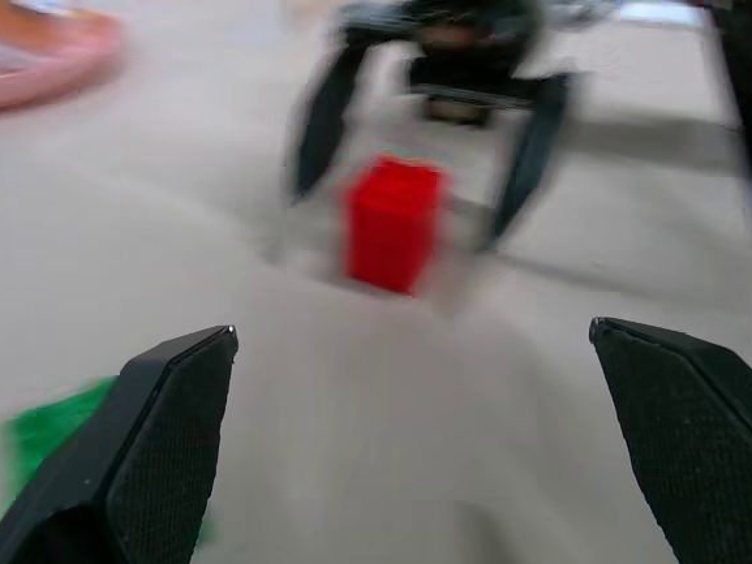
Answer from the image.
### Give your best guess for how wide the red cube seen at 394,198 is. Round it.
3 cm

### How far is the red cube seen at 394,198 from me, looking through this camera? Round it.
18 cm

